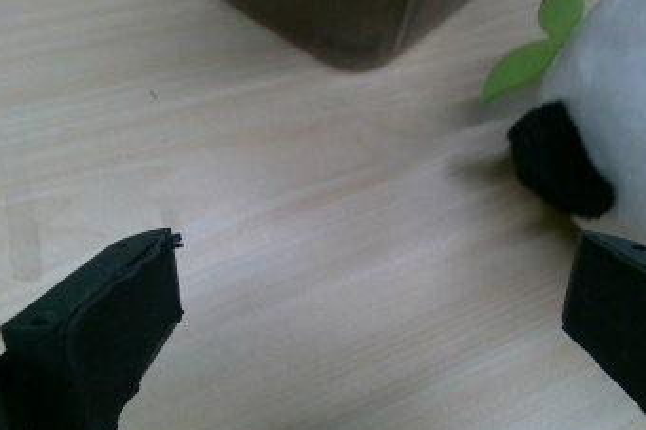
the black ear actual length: 4 cm.
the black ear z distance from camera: 13 cm.
